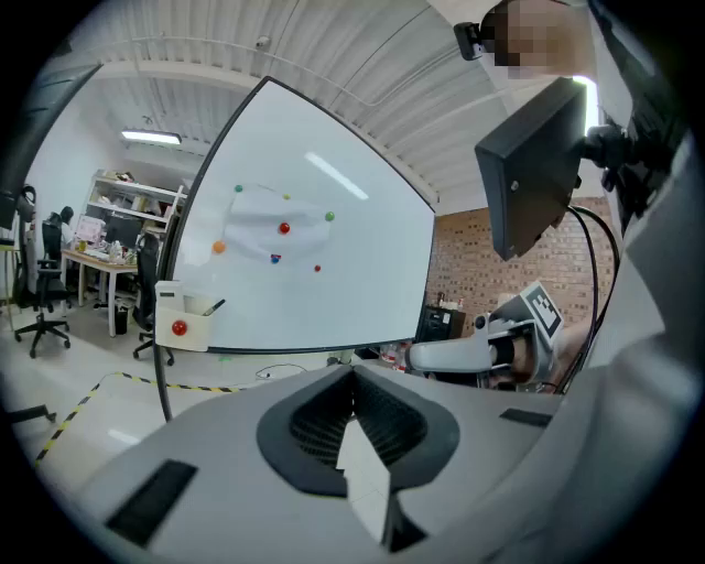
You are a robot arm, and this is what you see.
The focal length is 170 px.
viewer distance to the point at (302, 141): 47.4 centimetres.
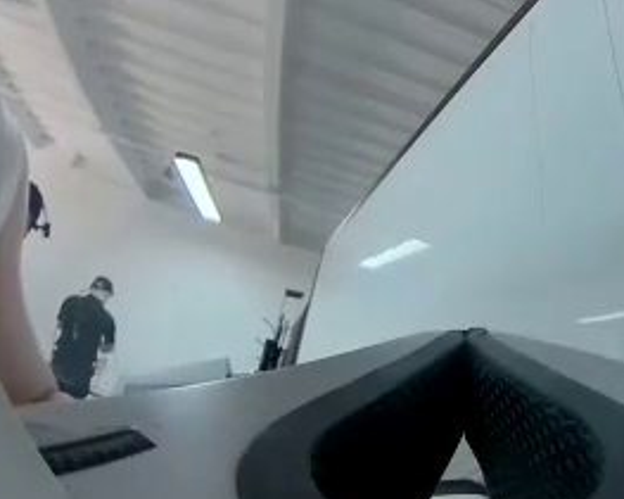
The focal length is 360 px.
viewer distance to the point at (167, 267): 463.4 centimetres.
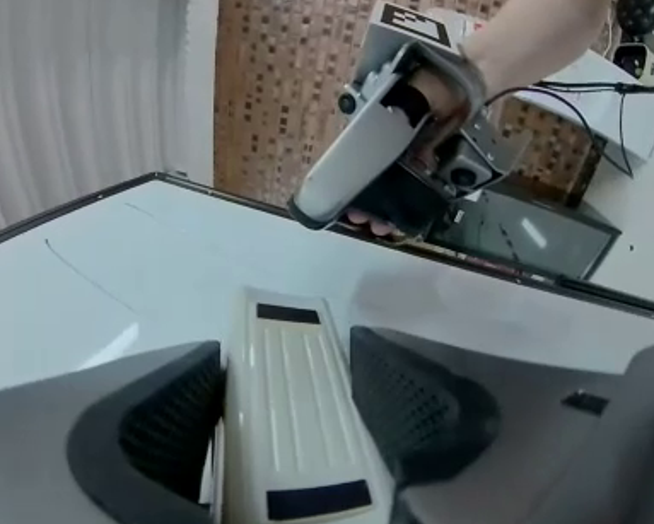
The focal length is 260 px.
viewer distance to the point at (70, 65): 71.8 centimetres.
